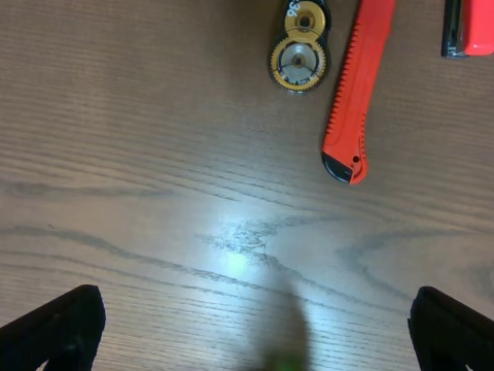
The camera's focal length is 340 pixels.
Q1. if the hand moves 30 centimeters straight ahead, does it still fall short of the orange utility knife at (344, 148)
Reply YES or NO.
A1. NO

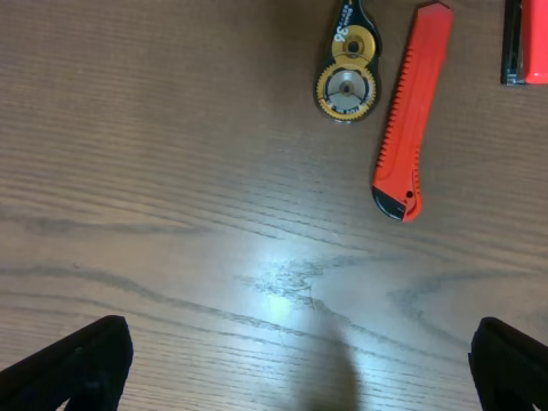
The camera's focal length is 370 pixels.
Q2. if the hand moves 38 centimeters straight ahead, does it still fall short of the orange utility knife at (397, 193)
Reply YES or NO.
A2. NO

